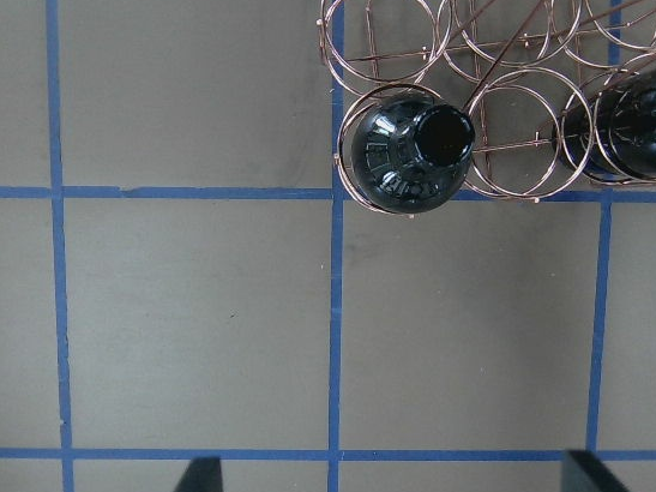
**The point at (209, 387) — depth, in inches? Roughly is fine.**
About 20 inches.

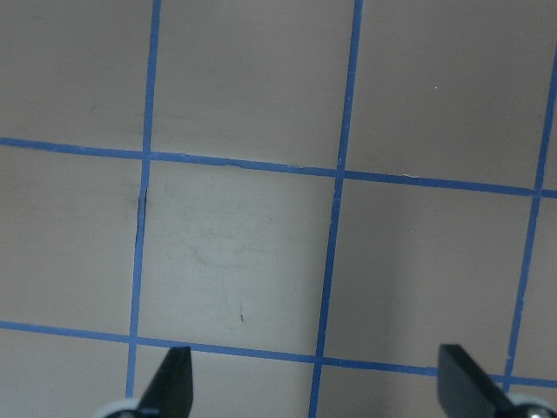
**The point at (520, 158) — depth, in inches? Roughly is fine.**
About 19 inches.

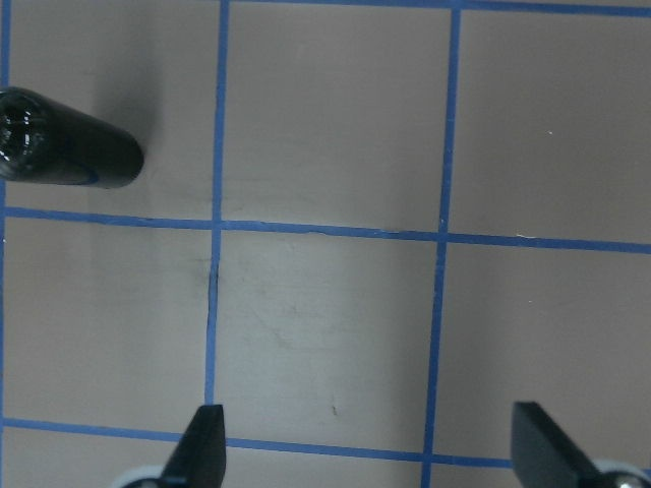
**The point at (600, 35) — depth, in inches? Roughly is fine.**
About 19 inches.

